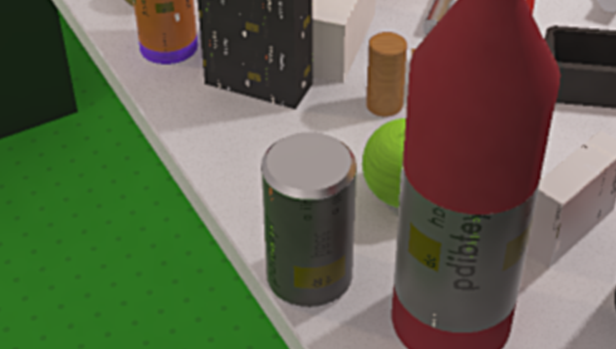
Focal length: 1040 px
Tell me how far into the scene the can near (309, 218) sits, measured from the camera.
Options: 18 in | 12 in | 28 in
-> 28 in
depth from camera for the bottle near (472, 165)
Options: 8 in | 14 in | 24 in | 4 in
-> 24 in
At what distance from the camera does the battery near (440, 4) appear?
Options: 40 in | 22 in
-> 40 in
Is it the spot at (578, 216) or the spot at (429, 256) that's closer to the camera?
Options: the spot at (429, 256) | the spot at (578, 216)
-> the spot at (429, 256)
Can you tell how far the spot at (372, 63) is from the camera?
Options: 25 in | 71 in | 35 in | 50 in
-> 35 in
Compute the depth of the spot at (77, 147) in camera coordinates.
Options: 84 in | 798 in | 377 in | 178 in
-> 84 in
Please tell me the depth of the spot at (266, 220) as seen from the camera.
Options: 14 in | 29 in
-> 29 in
